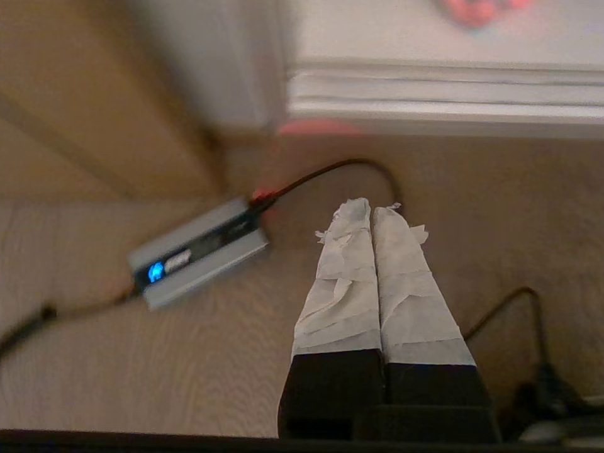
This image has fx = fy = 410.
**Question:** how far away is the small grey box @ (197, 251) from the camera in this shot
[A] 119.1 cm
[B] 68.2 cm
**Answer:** [B] 68.2 cm

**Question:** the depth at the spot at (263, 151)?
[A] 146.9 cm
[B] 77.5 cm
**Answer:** [B] 77.5 cm

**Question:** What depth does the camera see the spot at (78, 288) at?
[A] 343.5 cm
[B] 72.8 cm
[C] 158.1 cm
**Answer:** [B] 72.8 cm

